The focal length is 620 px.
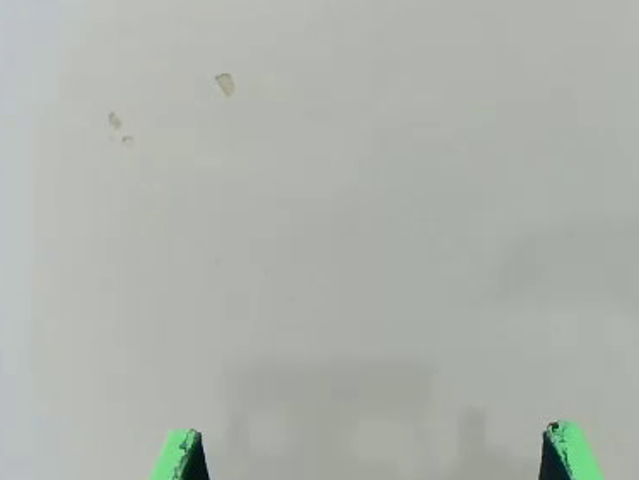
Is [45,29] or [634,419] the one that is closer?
[634,419]

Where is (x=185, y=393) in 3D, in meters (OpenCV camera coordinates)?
(-0.061, 0.069, 0.270)

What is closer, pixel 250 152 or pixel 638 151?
pixel 638 151

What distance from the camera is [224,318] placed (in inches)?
10.65

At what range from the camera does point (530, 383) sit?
0.239m

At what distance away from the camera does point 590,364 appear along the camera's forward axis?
234mm

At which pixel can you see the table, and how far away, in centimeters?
[386,84], 27.0 centimeters

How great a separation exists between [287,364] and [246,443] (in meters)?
0.040

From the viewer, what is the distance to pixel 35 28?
32.1cm

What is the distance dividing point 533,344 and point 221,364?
134 millimetres

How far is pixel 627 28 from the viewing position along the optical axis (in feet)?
0.818

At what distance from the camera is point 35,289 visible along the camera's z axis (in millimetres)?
295

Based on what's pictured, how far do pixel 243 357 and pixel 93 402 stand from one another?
3.22 inches

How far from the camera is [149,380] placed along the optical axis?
0.274 metres

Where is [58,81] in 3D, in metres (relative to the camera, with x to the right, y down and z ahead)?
(-0.143, -0.085, 0.311)

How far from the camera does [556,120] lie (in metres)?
0.251

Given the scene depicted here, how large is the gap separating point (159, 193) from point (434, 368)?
148mm

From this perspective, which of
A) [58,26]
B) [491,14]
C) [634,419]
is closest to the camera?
[634,419]
